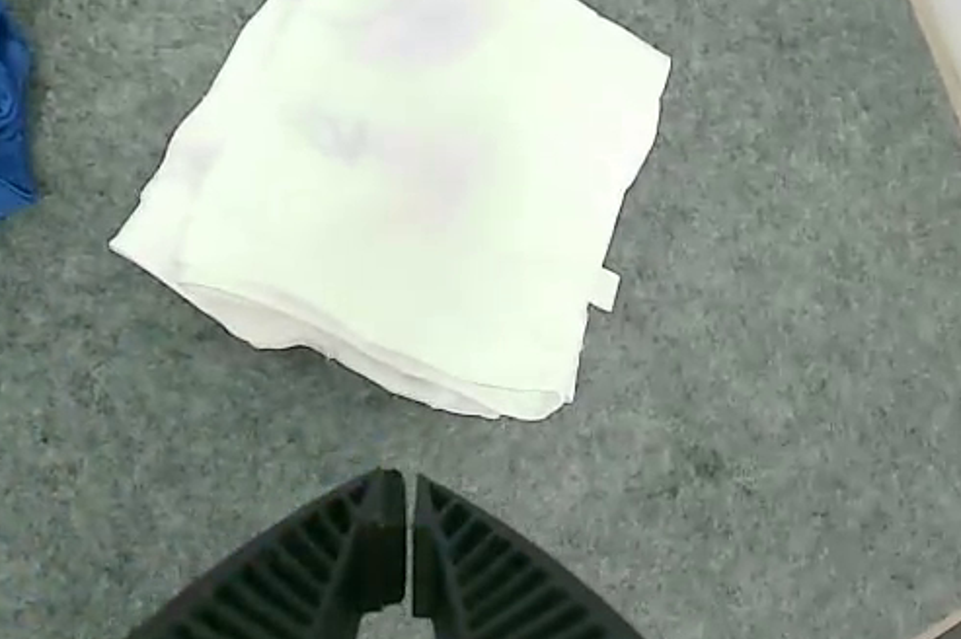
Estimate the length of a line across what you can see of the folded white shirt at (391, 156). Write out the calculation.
Actual size ≈ 15.9 cm
Edges: (232, 50), (613, 304)
Size in pixels = √((613 − 232)² + (304 − 50)²) = 458 px
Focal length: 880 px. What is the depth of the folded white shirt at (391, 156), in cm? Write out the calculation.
Depth = focal length × actual size / size in pixels = 880 × 15.9 / 458 = 30.6 cm
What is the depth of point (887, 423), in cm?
37.4
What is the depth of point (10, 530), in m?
0.266
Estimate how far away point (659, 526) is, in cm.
33.5
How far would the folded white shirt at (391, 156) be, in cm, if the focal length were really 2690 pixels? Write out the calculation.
Depth = focal length × actual size / size in pixels = 2690 × 15.9 / 458 = 93.4 cm
